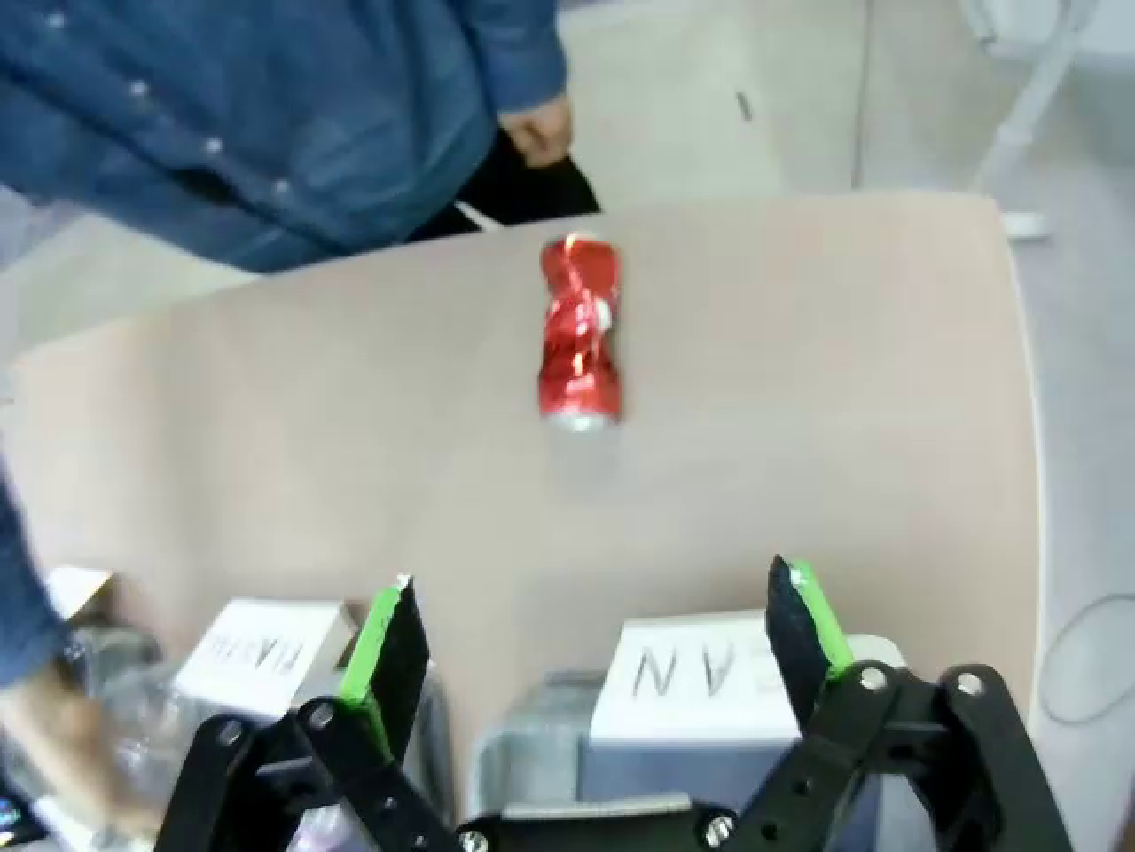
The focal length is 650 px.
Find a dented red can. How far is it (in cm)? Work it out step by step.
Position in the image: (580, 355)
Edges: (542, 331), (610, 330)
Apparent span = sqrt((610 - 542)^2 + (331 - 330)^2) = 68 px
Real span: about 4.5 cm
Depth = focal length * real span / apparent span = 650 * 4.5 / 68 = 43.0 cm
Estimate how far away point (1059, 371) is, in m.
1.088
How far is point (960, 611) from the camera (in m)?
0.365
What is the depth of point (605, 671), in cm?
42.9
